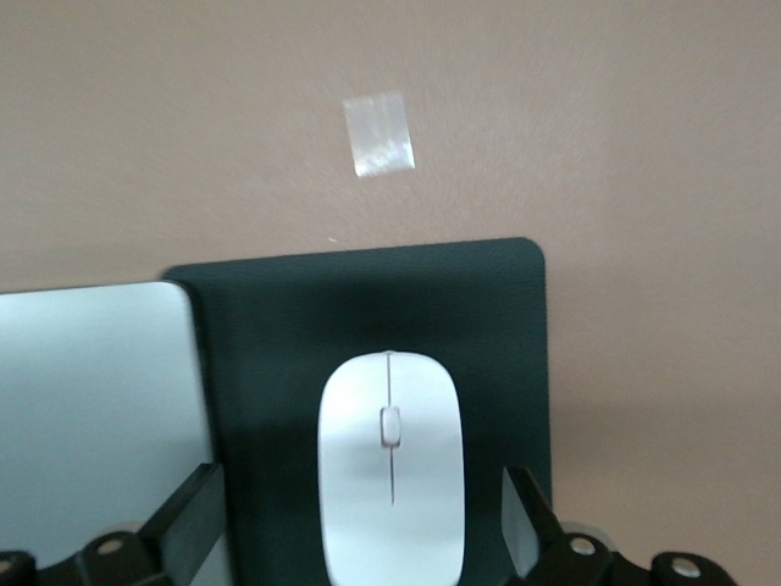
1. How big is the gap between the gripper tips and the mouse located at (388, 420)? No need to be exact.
31 mm.
